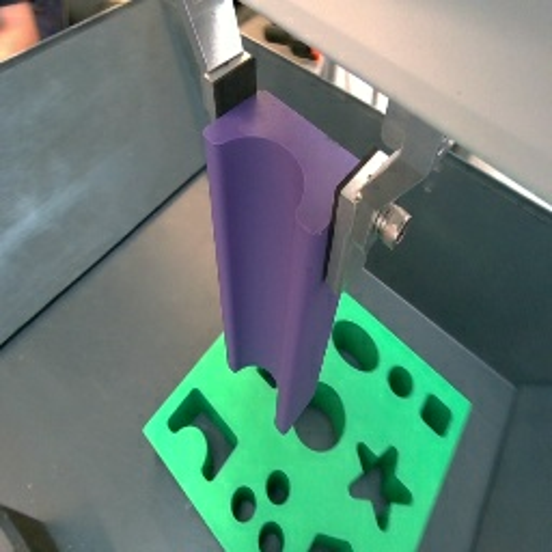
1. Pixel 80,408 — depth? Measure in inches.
The depth is 14.5 inches.
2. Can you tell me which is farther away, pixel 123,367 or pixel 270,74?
Pixel 270,74 is the farther one.
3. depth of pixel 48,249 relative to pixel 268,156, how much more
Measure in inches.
The gap is 11.4 inches.
